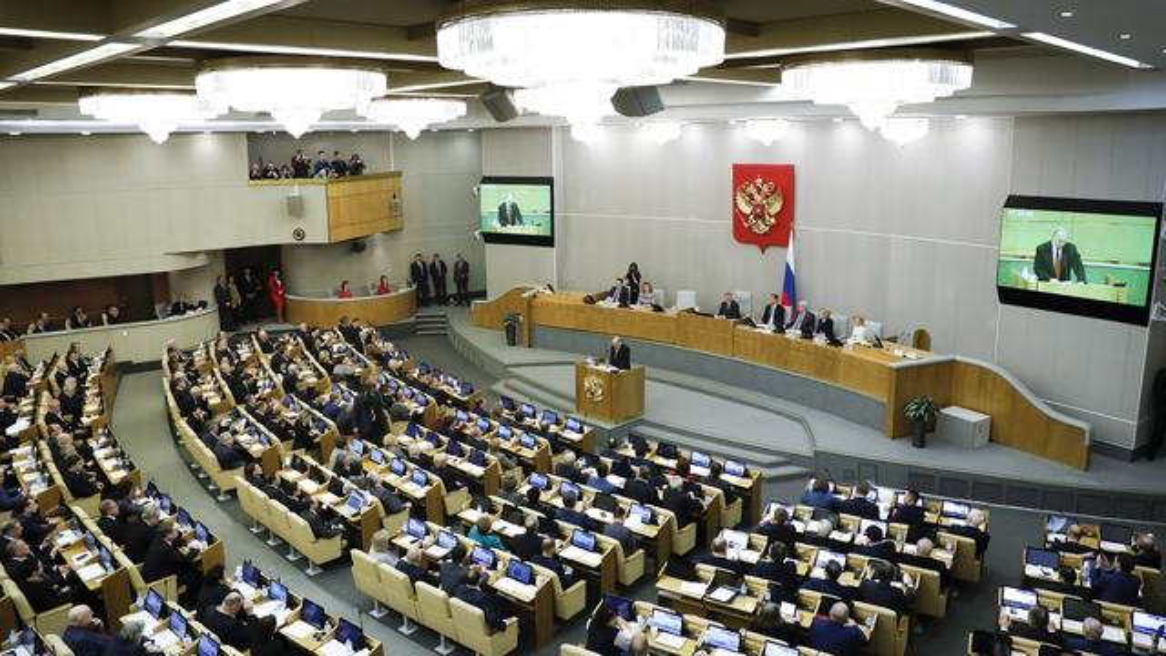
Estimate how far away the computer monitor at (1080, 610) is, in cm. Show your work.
Endpoints: (1061, 605), (1101, 614)
True span ≈ 39.6 cm
Span in pixels = √((1101 - 1061)² + (614 - 605)²) = 41 px
Focal length ≈ 890 px
Depth = focal length × true span / span in pixels = 890 × 39.6 / 41 = 859.6 cm
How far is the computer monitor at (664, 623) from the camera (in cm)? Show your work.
Endpoints: (649, 618), (683, 625)
True span ≈ 33.1 cm
Span in pixels = √((683 - 649)² + (625 - 618)²) = 35 px
Depth = focal length × true span / span in pixels = 890 × 33.1 / 35 = 841.7 cm
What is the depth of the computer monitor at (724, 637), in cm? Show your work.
Endpoints: (701, 637), (741, 644)
True span ≈ 37.2 cm
Span in pixels = √((741 - 701)² + (644 - 637)²) = 41 px
Depth = focal length × true span / span in pixels = 890 × 37.2 / 41 = 807.5 cm
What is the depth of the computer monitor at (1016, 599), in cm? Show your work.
Endpoints: (999, 595), (1037, 601)
True span ≈ 38.8 cm
Span in pixels = √((1037 - 999)² + (601 - 595)²) = 38 px
Depth = focal length × true span / span in pixels = 890 × 38.8 / 38 = 908.7 cm
